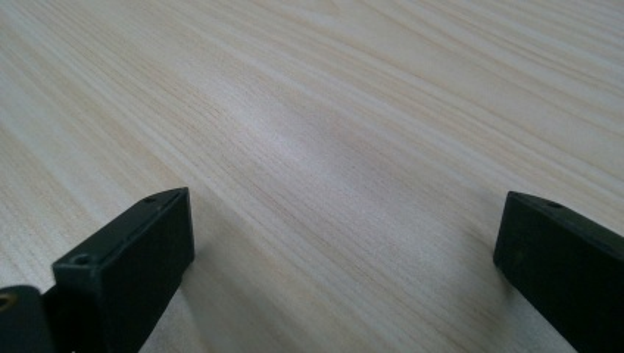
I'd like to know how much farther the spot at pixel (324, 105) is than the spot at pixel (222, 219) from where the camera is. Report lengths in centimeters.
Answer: 2.1cm.
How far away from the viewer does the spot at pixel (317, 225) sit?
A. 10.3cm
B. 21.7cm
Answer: A.
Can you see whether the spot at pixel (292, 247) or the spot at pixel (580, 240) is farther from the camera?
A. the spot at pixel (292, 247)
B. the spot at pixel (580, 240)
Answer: A.
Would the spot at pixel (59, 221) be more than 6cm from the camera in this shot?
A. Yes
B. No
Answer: A.
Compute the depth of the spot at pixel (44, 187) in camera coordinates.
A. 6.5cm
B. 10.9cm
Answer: B.
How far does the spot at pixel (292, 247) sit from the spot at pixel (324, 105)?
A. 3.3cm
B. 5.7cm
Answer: B.
